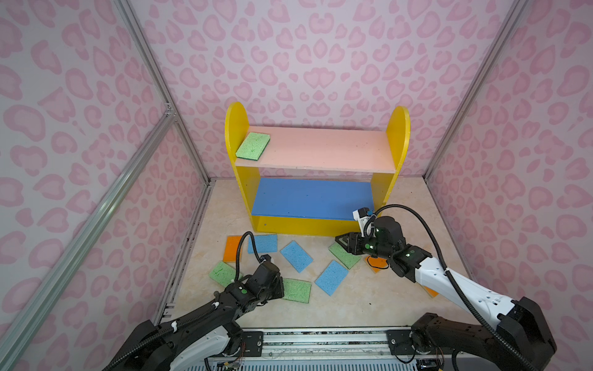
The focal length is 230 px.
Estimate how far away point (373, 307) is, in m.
0.82
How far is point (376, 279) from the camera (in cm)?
88.6
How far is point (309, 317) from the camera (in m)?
0.81
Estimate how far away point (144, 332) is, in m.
0.43
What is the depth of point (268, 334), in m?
0.78
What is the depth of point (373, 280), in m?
0.89
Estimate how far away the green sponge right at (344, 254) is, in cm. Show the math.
Real size ≈ 12.0 cm
Edges: (332, 243), (355, 264)
Size in pixels = √((355 − 332)² + (264 − 243)²) = 31 px
Distance = focal length × real size ÷ size in pixels = 230 × 12.0 ÷ 31 = 89.0 cm
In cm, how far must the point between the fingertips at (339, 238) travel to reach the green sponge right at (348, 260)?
16.5
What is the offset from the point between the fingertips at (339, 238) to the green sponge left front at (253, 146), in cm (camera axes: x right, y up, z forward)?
-28.0, 30.3, -7.4
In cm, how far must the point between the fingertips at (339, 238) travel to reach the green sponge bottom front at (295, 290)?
25.3
